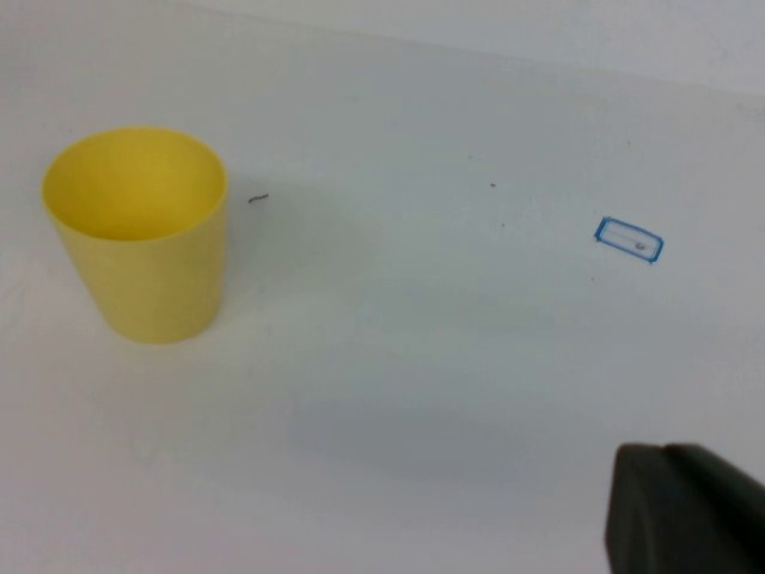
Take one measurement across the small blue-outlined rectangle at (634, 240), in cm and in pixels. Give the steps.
Real size ≈ 4.1 cm
Edge pixels: (599, 226), (661, 252)
Size in the image = √((661 - 599)² + (252 - 226)²) = 67 px
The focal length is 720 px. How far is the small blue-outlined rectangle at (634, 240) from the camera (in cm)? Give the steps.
Depth = focal length × real size / size in the image = 720 × 4.1 / 67 = 44.1 cm
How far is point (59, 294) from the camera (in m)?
0.38
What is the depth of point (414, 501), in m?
0.33
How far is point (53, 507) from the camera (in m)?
0.31
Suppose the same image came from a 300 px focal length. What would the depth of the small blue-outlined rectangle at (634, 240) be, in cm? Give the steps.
Depth = focal length × real size / size in the image = 300 × 4.1 / 67 = 18.4 cm
